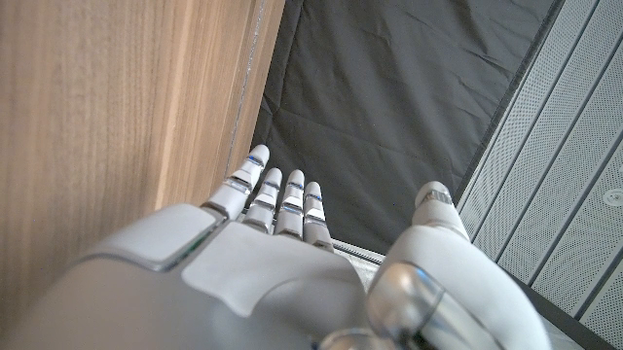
Looking at this photo, what's the depth of pixel (503, 199)? Report lengths in cm. Number only.
=> 146.8
Checking: how far is pixel (403, 13) from my camera right now? Report lengths in cm. Number only.
=> 68.5
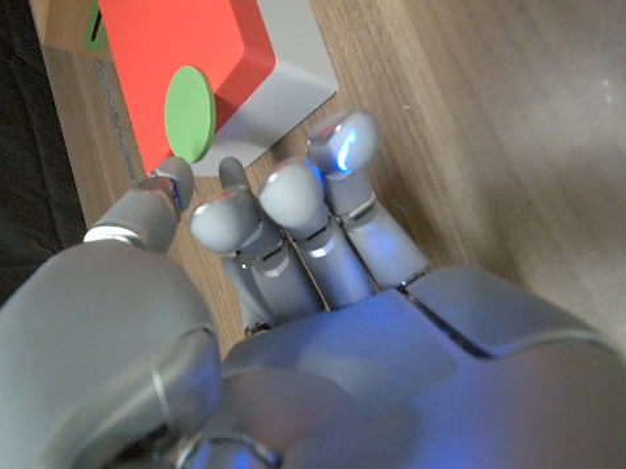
Looking at this photo, what's the depth of pixel (204, 24)? Report lengths in cm. Number only.
=> 14.0
Checking: how far is pixel (444, 218) from my camera right now? Report lengths in cm. Number only.
=> 16.9
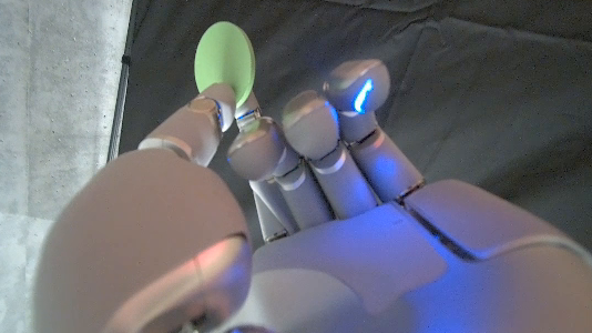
Looking at this photo, what's the depth of pixel (36, 175)? Report lengths in cm. Number only.
=> 68.9
Checking: how far is pixel (271, 40) from my camera right now? Report lengths in cm. Number only.
=> 56.3
